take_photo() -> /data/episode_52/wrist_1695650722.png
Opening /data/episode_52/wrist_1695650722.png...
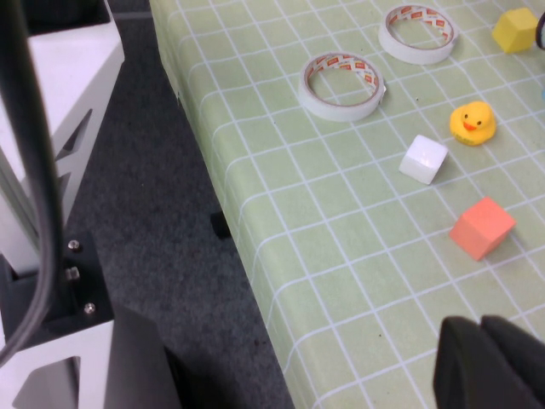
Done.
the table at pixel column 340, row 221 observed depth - 49.8 centimetres
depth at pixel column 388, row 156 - 54.3 centimetres
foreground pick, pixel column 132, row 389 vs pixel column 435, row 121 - Pixel column 435, row 121
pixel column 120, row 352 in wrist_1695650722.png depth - 71.7 centimetres
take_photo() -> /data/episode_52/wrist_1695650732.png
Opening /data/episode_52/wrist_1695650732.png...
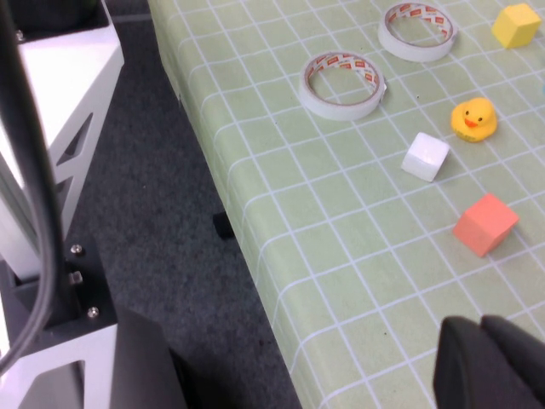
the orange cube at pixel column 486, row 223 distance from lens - 45.8 centimetres
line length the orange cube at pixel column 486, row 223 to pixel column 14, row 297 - 38.0 centimetres
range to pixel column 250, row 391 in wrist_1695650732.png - 106.4 centimetres
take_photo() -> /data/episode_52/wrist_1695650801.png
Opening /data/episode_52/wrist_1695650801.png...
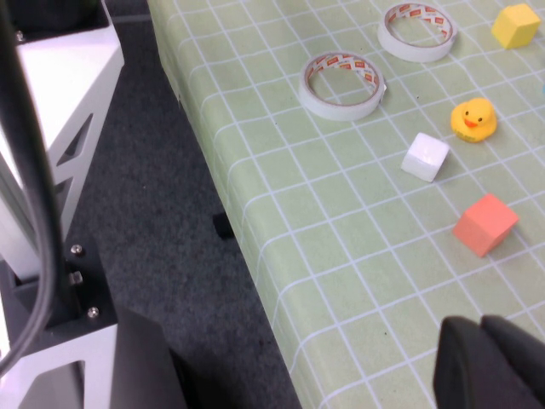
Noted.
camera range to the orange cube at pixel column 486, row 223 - 45.9 centimetres
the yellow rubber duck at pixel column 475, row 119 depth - 52.9 centimetres
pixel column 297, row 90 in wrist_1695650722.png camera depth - 58.6 centimetres
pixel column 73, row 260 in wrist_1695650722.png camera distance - 37.1 centimetres
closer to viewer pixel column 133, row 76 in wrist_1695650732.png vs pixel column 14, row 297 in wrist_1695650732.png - Pixel column 14, row 297 in wrist_1695650732.png
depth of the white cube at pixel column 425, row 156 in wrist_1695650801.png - 50.7 centimetres
